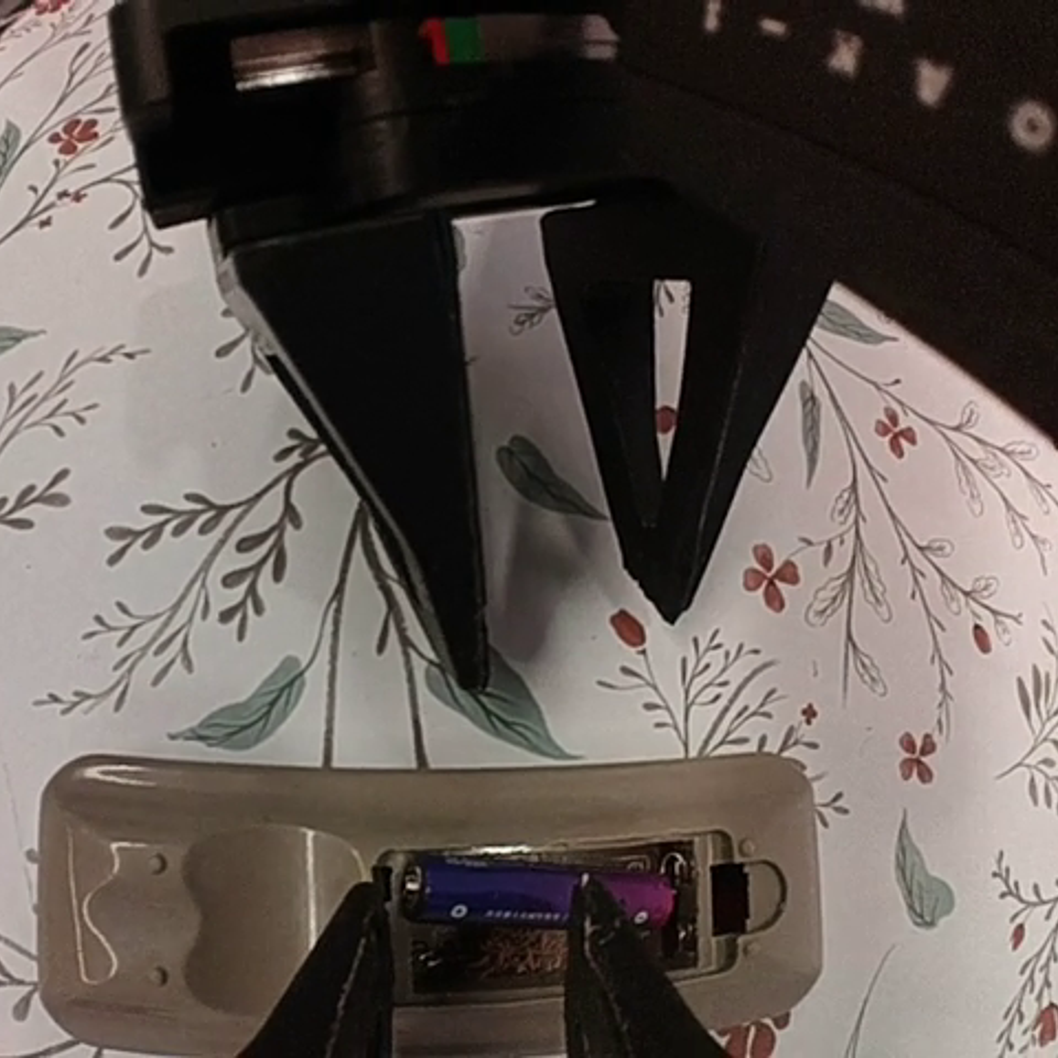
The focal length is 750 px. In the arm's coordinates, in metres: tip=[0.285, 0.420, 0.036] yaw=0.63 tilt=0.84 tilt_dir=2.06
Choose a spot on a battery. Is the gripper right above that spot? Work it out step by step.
Battery: pixel (450, 891)
Where the gripper would land: (474, 907)
Gap right in the image ≈ -0.003 m
Gap up in the image ≈ 0.002 m
Image right, in the arm's axes = (cos(yaw), sin(yaw)) = (cos(0.63), sin(0.63)) = (0.808, 0.589)
Image up, in the arm's axes = (-sin(yaw), cos(yaw)) = (-0.589, 0.808)
Move = gap right × image right + gap up × image up = -0.003 × (0.808, 0.589) + 0.002 × (-0.589, 0.808) = (-0.004, 0.000) m
New position = tip + move = (0.285, 0.420) + (-0.004, 0.000) = (0.281, 0.420) m
Length of the move = √((-0.004)² + 0.000²) = 0.004 m
Lined up (within 0.02 m)? 0.004 < 0.02, so yes
